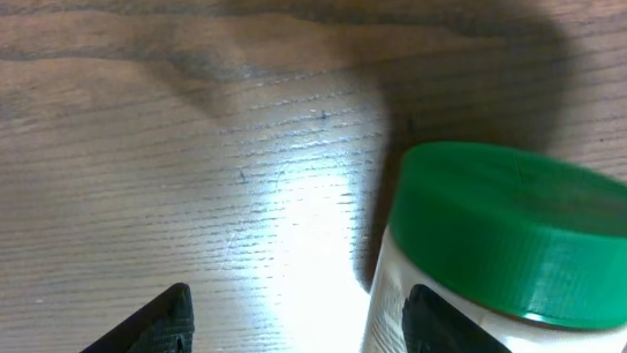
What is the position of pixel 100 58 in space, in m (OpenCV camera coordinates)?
(-0.074, -0.041, 0.125)

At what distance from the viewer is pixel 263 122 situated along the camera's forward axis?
13.4 cm

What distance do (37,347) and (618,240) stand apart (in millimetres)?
234

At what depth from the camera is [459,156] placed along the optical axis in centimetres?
11.4

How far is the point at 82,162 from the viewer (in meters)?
0.140

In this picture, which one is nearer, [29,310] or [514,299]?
[514,299]

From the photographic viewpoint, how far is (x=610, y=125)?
0.435 ft

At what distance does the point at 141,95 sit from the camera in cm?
13.0

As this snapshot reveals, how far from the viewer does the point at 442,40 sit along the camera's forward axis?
0.123m

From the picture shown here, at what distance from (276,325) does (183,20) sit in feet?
0.430

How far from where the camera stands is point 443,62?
0.125 metres

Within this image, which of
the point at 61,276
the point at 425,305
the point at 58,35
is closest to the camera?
the point at 425,305

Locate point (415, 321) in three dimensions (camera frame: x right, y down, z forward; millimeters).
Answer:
(24, 34, 89)

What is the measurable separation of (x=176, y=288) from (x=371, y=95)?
0.086 metres

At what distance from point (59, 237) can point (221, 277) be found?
0.071 metres

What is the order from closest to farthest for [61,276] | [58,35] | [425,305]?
[425,305] < [58,35] < [61,276]

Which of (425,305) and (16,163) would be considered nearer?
(425,305)

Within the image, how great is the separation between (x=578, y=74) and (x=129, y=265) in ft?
0.605

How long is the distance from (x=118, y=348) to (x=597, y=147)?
15.7 cm

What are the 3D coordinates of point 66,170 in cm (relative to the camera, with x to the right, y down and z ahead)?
(-9.7, -0.2, 14.1)

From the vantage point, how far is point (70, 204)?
147 mm

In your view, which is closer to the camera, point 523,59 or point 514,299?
point 514,299

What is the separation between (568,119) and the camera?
132 mm
